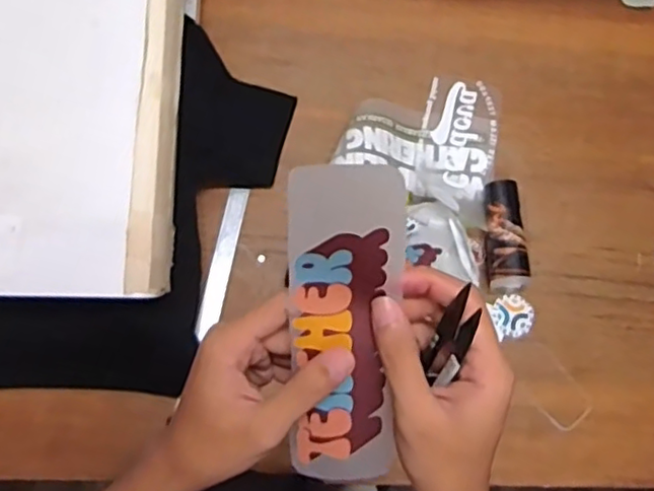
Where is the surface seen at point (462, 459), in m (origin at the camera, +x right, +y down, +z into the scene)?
(0.070, 0.110, 0.327)

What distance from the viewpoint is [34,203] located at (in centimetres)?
65.0

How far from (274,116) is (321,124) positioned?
6.7 centimetres

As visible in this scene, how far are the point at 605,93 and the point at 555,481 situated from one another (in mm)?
544

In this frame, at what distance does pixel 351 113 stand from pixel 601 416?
0.52 meters

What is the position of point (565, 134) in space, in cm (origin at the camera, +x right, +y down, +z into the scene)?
(33.9, -15.8, 90.3)

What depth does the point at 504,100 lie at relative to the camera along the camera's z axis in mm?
906

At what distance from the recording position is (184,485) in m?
0.35

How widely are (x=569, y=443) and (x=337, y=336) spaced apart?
589 millimetres

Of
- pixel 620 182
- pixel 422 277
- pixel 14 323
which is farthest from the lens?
pixel 620 182

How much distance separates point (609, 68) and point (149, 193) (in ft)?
2.26

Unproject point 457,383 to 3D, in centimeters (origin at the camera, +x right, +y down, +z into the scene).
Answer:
(6.8, 7.2, 33.0)

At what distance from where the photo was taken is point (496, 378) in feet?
1.04

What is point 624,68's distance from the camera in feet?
3.07

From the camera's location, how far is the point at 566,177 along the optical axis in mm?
888

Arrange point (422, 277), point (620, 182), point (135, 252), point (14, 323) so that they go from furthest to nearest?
point (620, 182), point (14, 323), point (135, 252), point (422, 277)

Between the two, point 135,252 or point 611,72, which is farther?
point 611,72

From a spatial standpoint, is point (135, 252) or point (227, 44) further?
point (227, 44)

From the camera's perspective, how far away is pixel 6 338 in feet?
2.58

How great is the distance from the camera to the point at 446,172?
0.88 metres

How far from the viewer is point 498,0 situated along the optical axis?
95.5 cm

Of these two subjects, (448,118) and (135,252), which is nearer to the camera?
(135,252)

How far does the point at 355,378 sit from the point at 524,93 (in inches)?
27.21
